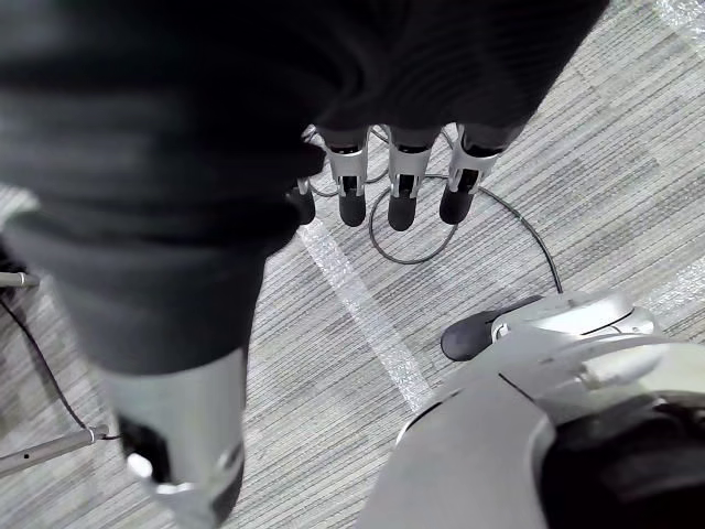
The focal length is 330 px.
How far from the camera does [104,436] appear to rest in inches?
29.32

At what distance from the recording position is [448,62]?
6.9 centimetres

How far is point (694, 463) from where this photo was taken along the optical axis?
4.23 inches

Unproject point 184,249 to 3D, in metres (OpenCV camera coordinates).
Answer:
(-0.024, -0.004, 0.051)

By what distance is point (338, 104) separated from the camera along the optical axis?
0.065m

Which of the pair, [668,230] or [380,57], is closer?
[380,57]

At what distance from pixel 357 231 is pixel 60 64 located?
0.590 meters

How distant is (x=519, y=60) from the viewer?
0.232ft

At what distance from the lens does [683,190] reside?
0.479 m

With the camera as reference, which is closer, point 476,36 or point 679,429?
point 476,36

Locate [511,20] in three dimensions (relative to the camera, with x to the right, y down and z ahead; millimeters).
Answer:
(31, -47, 61)

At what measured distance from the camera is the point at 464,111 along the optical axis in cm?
9.0

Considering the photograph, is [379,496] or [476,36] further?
[379,496]

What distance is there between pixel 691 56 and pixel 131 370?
782 mm

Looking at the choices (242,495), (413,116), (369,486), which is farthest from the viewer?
(242,495)

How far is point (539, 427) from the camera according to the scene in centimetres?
12.8

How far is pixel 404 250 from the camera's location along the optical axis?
1.950ft

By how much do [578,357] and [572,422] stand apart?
5.1 centimetres

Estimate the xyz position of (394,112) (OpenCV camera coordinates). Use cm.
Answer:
(1.3, -4.3, 8.7)

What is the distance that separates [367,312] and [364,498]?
13.09 inches

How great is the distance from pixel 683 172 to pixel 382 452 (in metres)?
0.643

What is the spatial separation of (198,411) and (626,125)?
683mm

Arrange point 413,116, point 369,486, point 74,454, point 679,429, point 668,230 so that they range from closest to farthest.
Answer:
1. point 413,116
2. point 679,429
3. point 668,230
4. point 369,486
5. point 74,454
